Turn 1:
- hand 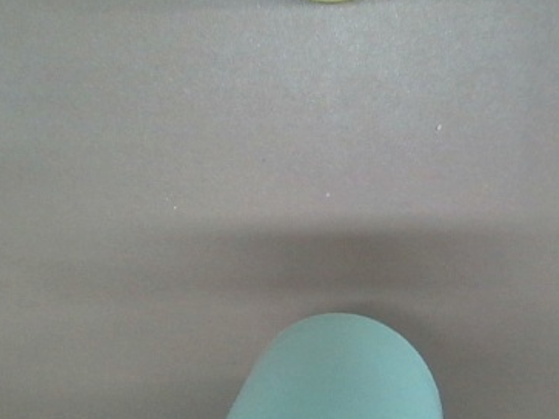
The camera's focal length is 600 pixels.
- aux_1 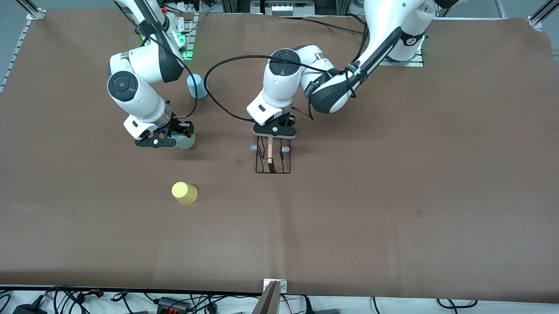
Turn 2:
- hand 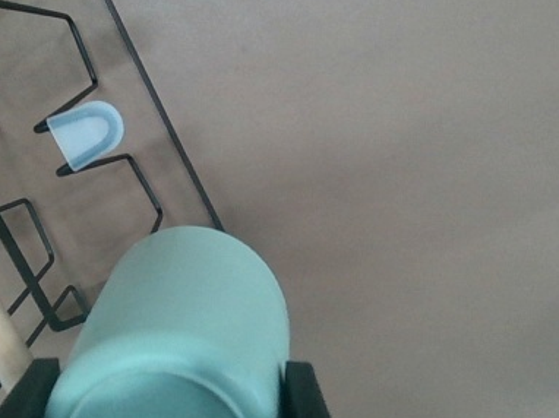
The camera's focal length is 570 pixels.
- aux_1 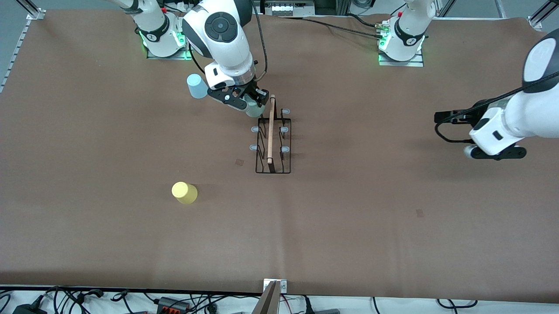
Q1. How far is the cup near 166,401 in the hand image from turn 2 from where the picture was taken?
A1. Somewhere near 125 mm.

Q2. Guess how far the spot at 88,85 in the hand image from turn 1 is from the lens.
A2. Its depth is about 278 mm.

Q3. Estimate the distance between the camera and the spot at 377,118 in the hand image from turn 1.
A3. It's about 260 mm away.

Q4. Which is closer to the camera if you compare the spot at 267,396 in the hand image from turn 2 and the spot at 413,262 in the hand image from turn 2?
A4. It's the spot at 267,396 in the hand image from turn 2.

